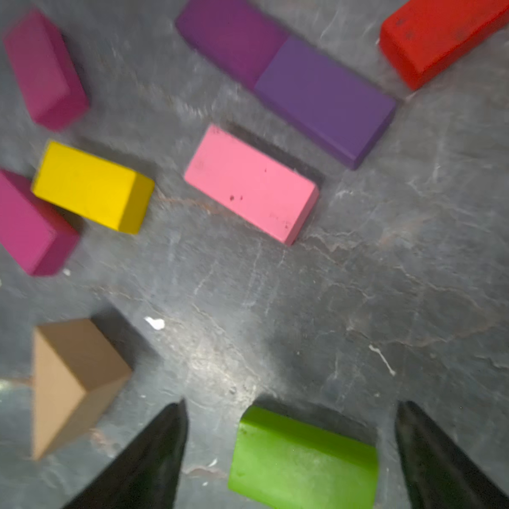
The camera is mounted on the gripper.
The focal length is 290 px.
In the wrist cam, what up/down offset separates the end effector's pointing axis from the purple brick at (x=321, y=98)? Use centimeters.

I'd say 8.9 cm up.

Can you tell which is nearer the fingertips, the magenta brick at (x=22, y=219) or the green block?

The green block is closer.

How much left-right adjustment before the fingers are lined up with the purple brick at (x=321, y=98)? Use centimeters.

I'd say 1.2 cm to the right.

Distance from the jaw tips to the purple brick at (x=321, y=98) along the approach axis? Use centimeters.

Approximately 8.1 cm.

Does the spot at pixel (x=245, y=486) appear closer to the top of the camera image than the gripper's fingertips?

No.

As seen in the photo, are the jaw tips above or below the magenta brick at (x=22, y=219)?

The jaw tips appear below the magenta brick at (x=22, y=219) in the photo.

